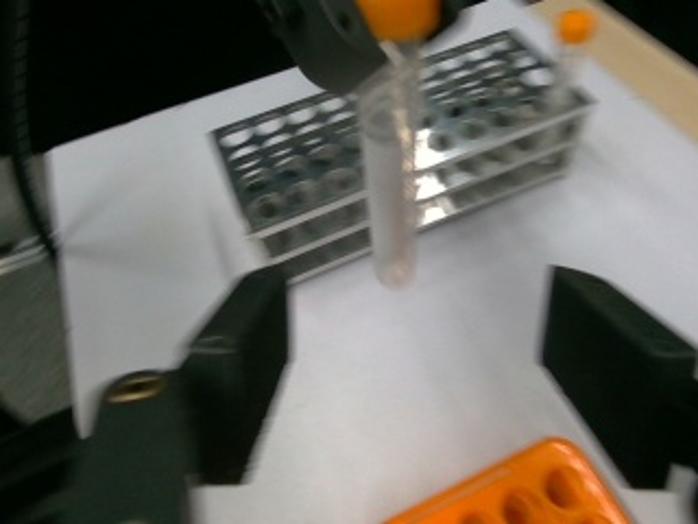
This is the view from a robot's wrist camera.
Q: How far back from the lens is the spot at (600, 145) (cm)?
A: 38.2 cm.
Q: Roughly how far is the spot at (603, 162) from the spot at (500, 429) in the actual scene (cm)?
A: 23.4 cm.
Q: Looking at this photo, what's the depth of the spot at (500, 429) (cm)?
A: 27.2 cm.
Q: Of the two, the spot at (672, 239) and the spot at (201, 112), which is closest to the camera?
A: The spot at (672, 239).
